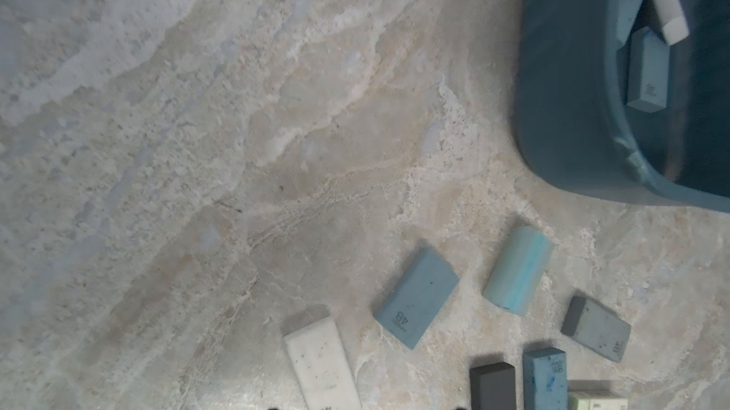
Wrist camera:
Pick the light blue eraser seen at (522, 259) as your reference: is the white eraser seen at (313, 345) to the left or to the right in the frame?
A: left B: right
A
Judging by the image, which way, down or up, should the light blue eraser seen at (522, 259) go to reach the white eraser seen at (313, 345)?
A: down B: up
A
